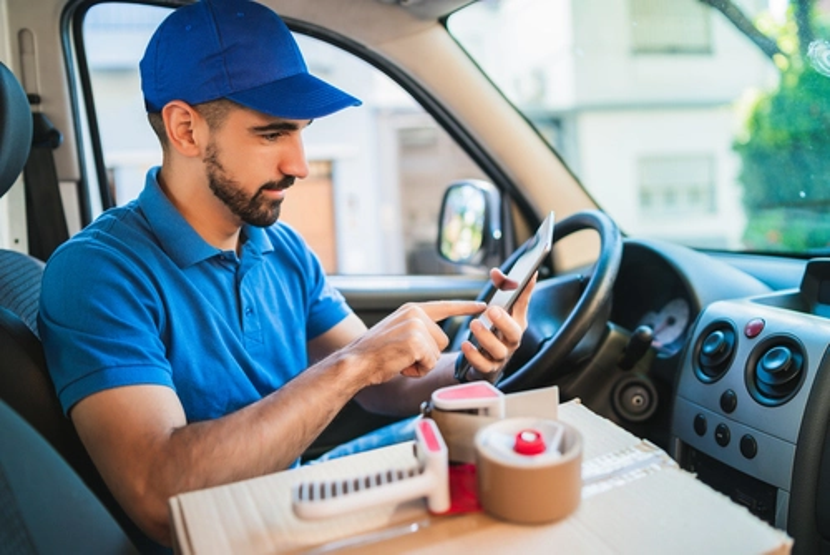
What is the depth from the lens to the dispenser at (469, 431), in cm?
70.0
